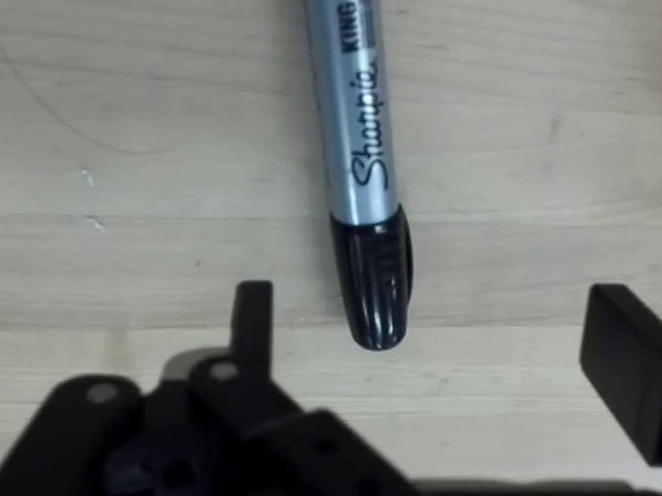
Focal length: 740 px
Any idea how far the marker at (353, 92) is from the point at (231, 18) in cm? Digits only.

4.1

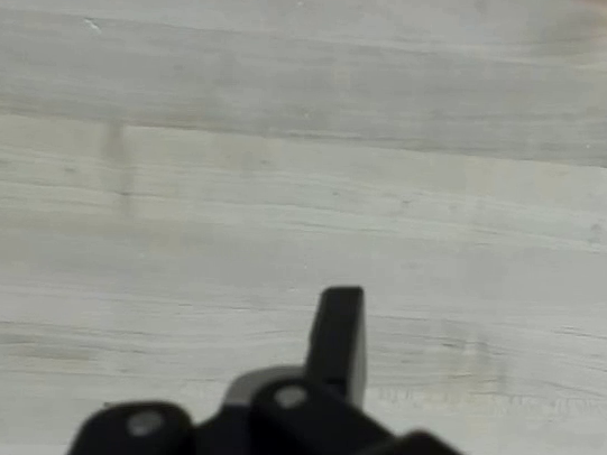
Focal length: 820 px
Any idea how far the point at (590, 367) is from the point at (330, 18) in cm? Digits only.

21.1

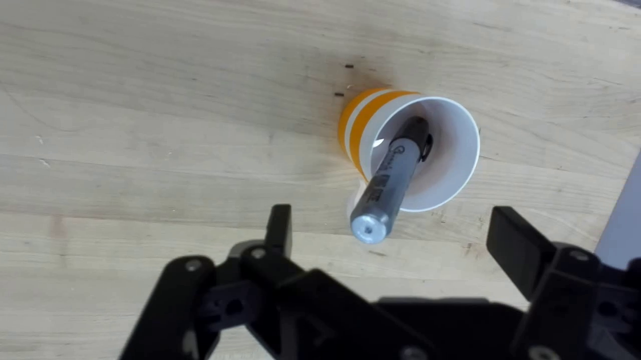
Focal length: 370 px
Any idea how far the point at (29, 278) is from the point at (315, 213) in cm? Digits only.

21.8

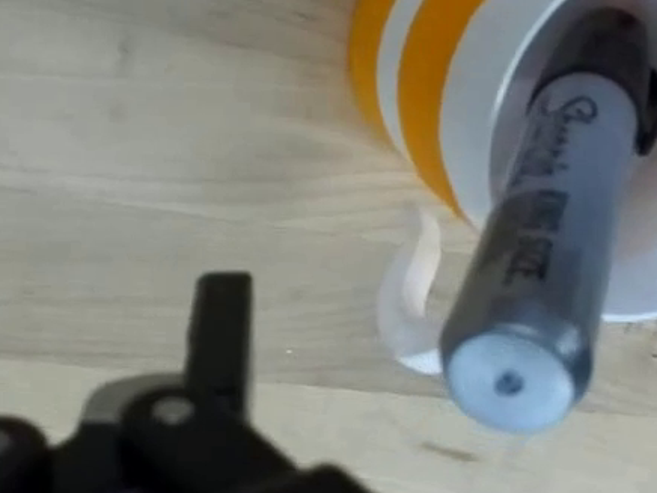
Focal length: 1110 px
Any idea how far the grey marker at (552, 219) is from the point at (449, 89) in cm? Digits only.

4.4

